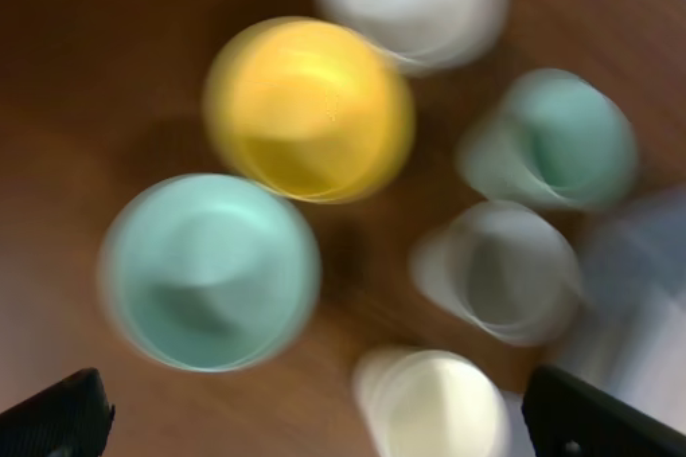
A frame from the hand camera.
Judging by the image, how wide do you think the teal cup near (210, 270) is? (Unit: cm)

approximately 15.3 cm

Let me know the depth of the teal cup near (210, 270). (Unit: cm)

approximately 31.0 cm

